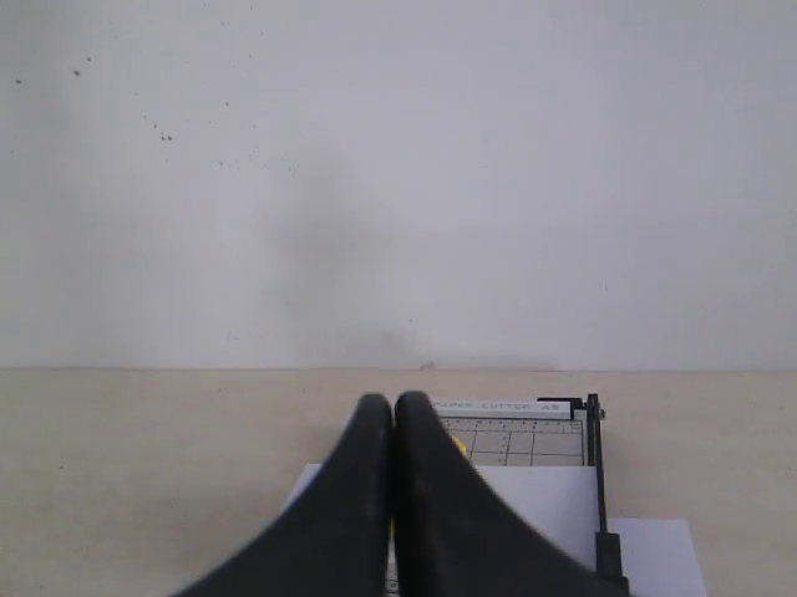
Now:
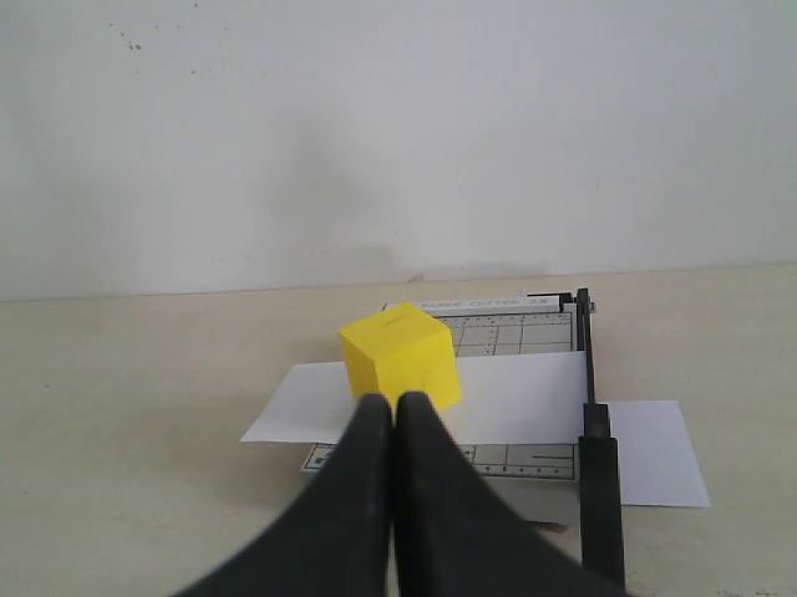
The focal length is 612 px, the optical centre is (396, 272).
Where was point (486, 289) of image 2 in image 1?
[496, 382]
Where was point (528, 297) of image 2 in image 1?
[539, 402]
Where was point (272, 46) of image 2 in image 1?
[299, 145]
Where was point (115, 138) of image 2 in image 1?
[142, 220]
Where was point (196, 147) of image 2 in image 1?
[220, 232]
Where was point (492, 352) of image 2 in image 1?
[504, 462]
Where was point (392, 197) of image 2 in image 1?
[407, 287]
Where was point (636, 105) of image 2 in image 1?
[646, 215]
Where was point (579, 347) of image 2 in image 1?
[590, 461]
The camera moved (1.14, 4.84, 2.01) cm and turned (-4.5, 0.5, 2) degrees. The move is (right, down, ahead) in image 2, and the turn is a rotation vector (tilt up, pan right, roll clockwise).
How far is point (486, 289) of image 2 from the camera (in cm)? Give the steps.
Match in image 1: (496, 382)
Lens distortion: small
Corrected for the turn = (496, 382) rotated by (4.5, -0.5, -2) degrees = (492, 329)
Shift in y = 329 - 289 = 40 px
Pixels from centre = 329 - 272 = 57 px
Depth = (focal length * move down - pixels from centre * move ahead) / shift = (612 * 4.84 - 57 * 2.01) / 40 = (2962.08 - 114.57) / 40 = 2847.51 / 40 = 71.2 cm
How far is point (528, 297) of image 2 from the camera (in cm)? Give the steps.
Match in image 1: (539, 402)
Lens distortion: small
Corrected for the turn = (539, 402) rotated by (4.5, -0.5, -2) degrees = (535, 347)
Shift in y = 347 - 297 = 50 px
Pixels from centre = 347 - 272 = 75 px
Depth = (focal length * move down - pixels from centre * move ahead) / shift = (612 * 4.84 - 75 * 2.01) / 50 = (2962.08 - 150.75) / 50 = 2811.33 / 50 = 56.2 cm
